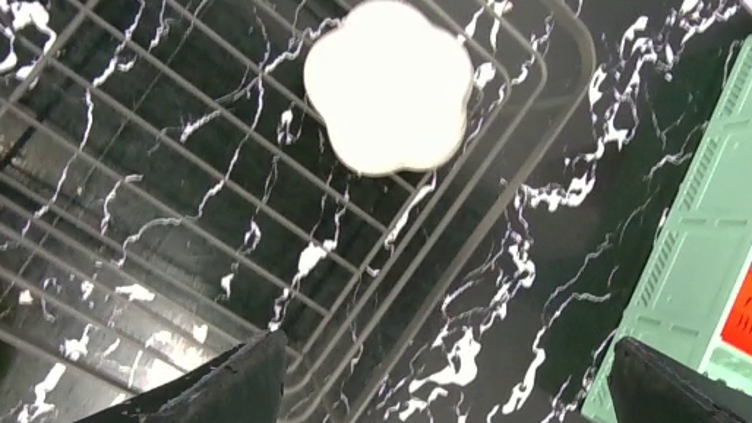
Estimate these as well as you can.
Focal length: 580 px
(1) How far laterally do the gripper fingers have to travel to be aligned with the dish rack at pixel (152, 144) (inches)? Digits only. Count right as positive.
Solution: -6.4
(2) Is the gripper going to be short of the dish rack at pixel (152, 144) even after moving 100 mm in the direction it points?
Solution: Yes
